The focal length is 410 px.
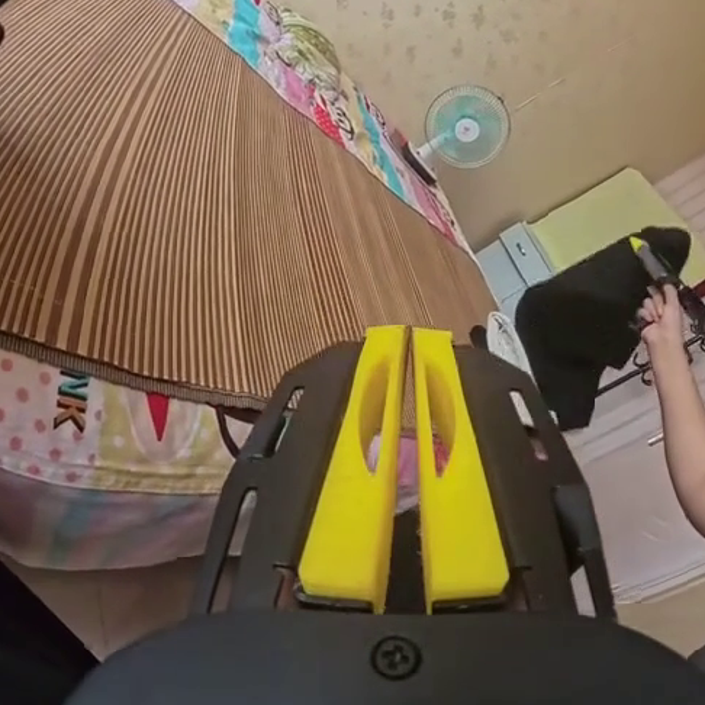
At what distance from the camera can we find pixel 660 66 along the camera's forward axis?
5.619 ft

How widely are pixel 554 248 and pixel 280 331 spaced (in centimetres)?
272.6

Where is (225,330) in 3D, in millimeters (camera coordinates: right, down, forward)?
(-135, -23, 428)

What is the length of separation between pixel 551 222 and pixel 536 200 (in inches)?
8.37

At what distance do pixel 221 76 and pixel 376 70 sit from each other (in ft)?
4.56

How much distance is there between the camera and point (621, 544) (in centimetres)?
211.4

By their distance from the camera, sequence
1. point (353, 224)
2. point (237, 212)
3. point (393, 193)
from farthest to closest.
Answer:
point (393, 193) > point (353, 224) > point (237, 212)

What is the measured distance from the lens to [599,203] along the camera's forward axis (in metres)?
2.51

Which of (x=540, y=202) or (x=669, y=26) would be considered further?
(x=540, y=202)

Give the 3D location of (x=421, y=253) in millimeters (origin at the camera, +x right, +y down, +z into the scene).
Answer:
(204, -300, 1199)

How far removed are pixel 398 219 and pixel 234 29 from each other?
0.74 m

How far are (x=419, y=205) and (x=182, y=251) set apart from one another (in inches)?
49.30

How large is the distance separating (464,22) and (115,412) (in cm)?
220.0

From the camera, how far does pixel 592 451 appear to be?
2.43m

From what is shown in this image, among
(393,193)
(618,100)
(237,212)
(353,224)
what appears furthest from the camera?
(618,100)

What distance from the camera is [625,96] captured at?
192.8 cm

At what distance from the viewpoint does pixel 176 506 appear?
1.125 feet

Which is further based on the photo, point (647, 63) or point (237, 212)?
point (647, 63)

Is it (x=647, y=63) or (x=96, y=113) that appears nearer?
(x=96, y=113)

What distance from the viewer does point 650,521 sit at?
2040mm

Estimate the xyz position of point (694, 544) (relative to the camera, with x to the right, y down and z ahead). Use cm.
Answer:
(209.2, 125.9, 181.7)

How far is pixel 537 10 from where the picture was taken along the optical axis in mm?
1494

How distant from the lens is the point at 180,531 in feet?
1.22
